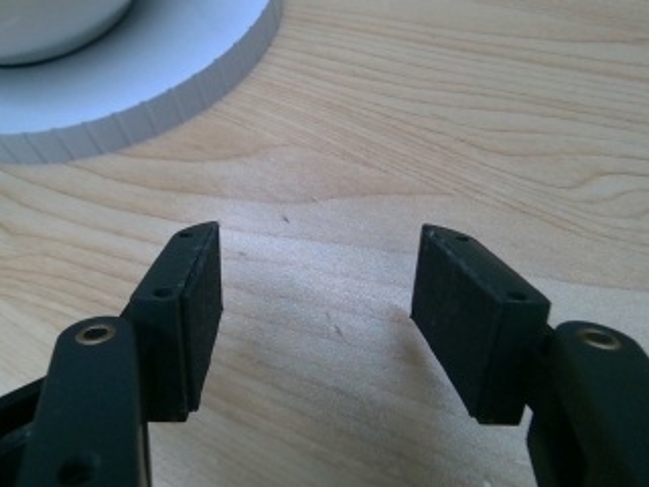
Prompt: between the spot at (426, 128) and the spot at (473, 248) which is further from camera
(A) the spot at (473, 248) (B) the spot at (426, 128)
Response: B

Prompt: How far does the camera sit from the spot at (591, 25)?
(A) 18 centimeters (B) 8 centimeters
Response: A

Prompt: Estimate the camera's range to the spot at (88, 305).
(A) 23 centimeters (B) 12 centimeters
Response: B

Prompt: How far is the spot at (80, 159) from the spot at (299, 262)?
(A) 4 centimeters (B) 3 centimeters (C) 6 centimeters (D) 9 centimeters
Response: D

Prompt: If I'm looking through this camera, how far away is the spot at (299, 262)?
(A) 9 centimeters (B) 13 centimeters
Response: B

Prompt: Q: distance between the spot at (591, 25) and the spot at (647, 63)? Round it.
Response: 3 centimeters.

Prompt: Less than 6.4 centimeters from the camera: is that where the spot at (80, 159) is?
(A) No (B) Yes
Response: A

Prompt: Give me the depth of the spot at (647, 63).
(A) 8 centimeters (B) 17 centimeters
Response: B

